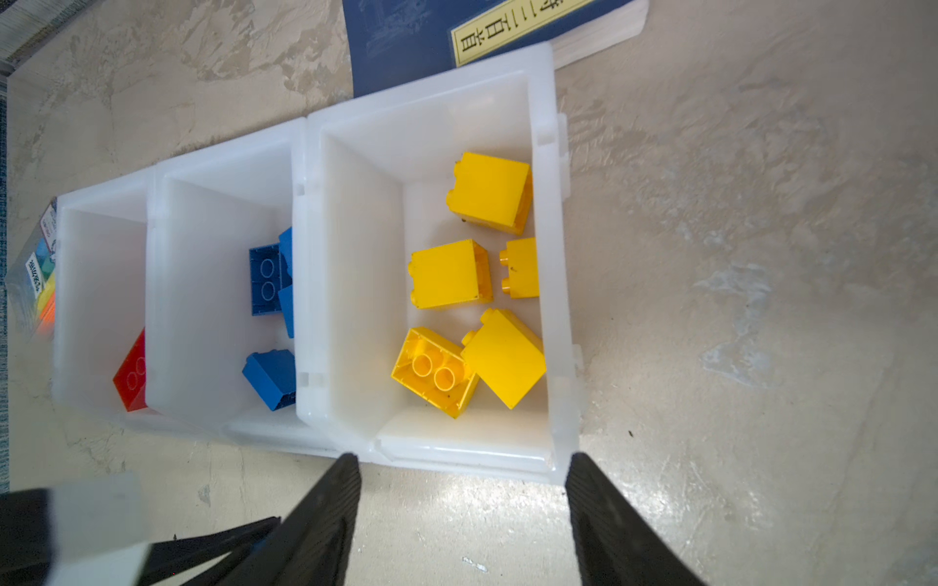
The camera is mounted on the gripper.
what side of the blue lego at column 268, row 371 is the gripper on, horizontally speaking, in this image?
Right
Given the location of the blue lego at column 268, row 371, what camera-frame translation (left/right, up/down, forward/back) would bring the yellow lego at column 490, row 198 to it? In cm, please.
15.3 cm left; 10.2 cm down; 5.2 cm forward
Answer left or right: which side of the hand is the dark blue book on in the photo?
Left
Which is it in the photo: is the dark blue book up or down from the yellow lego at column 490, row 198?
Up
